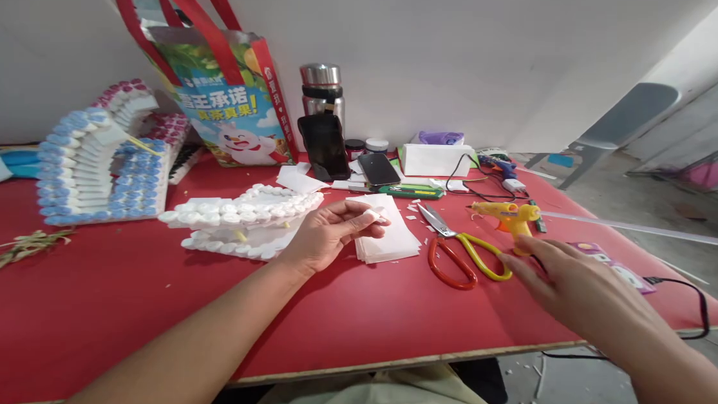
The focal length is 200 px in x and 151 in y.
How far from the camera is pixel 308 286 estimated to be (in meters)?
0.260

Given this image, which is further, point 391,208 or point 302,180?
point 302,180

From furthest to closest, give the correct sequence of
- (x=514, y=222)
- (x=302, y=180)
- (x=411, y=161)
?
(x=411, y=161) → (x=302, y=180) → (x=514, y=222)

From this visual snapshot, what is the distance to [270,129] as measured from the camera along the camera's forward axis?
41.4 cm

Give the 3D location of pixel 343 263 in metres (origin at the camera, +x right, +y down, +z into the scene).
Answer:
(-0.022, 0.120, 0.287)

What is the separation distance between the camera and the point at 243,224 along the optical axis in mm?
274

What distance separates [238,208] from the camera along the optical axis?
0.279m

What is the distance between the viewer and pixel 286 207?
31.7 cm

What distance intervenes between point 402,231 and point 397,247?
1.67 inches

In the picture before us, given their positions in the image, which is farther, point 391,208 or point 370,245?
point 391,208

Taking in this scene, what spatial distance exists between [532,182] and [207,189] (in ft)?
2.411

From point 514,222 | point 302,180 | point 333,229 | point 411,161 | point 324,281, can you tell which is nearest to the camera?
point 333,229

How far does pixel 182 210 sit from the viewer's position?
9.73 inches

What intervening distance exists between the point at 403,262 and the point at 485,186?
0.330 metres

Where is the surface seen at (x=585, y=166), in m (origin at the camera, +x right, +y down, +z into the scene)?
(1.798, -0.367, 1.529)

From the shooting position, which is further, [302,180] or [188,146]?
[188,146]

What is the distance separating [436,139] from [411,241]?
37.0 cm

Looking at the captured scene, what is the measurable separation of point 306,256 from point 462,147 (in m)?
0.467

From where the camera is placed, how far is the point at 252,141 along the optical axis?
42.5 cm

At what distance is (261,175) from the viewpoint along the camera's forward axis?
48.1 centimetres

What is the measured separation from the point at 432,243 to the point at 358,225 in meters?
0.155

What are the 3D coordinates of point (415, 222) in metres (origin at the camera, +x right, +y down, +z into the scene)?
(0.104, 0.051, 0.360)

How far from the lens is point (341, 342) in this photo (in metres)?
0.199
